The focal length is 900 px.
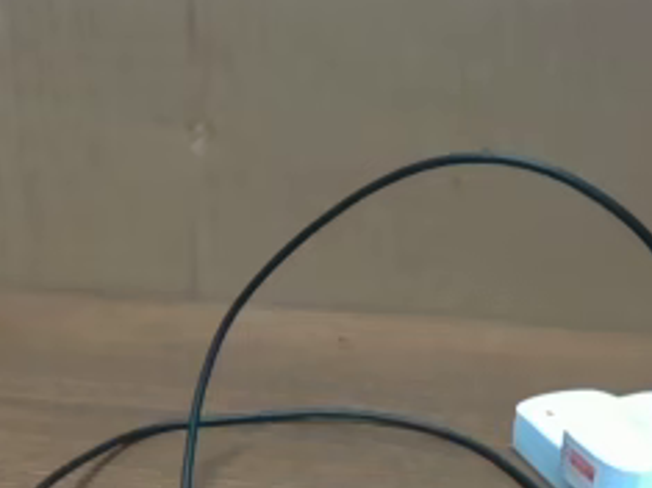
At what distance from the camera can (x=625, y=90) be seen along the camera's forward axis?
1.892 feet

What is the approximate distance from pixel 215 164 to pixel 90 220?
104 millimetres

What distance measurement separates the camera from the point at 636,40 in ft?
1.86

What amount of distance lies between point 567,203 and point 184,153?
257 mm

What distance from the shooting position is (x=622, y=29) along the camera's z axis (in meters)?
0.57

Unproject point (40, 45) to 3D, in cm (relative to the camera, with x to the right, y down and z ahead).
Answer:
(-19.4, -13.3, 61.3)

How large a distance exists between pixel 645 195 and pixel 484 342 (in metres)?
0.14

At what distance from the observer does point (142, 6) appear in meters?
0.60

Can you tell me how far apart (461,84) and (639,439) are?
0.910 feet

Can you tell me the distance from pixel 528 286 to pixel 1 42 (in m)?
0.40

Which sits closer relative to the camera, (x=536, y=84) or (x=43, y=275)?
(x=536, y=84)

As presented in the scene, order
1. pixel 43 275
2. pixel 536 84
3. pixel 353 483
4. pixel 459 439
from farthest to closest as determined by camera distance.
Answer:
pixel 43 275 → pixel 536 84 → pixel 459 439 → pixel 353 483

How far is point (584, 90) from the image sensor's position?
0.58 m

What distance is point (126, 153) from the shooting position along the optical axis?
629 millimetres

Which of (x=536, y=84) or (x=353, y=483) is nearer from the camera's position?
(x=353, y=483)

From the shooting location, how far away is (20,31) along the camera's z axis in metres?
0.61

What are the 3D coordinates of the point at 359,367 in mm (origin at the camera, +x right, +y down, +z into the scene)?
(20, 77, 558)

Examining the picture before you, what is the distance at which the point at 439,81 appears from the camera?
589 millimetres

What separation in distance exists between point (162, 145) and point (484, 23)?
22.4cm

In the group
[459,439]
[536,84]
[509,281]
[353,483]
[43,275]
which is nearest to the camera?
[353,483]

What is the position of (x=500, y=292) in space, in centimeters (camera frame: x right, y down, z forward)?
(11.8, 3.5, 62.6)

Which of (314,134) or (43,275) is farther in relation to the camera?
(43,275)

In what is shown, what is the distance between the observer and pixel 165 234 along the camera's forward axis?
2.110 feet
